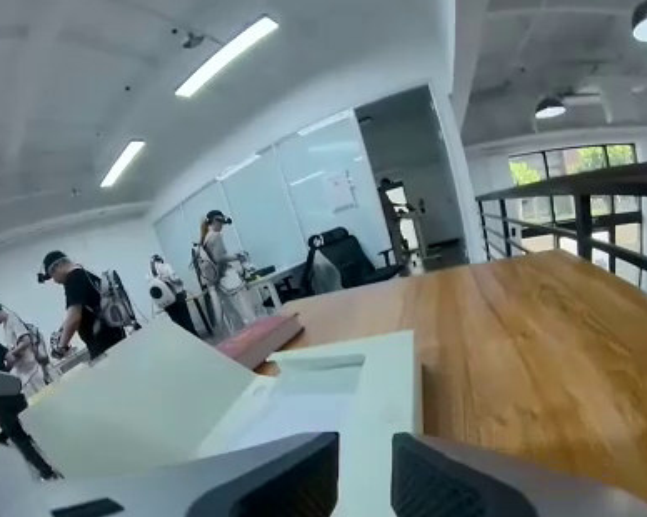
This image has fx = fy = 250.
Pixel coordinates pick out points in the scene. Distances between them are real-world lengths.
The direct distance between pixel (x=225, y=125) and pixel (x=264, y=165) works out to 95 centimetres.
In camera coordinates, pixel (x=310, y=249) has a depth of 289 centimetres.
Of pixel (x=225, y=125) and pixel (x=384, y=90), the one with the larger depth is pixel (x=225, y=125).
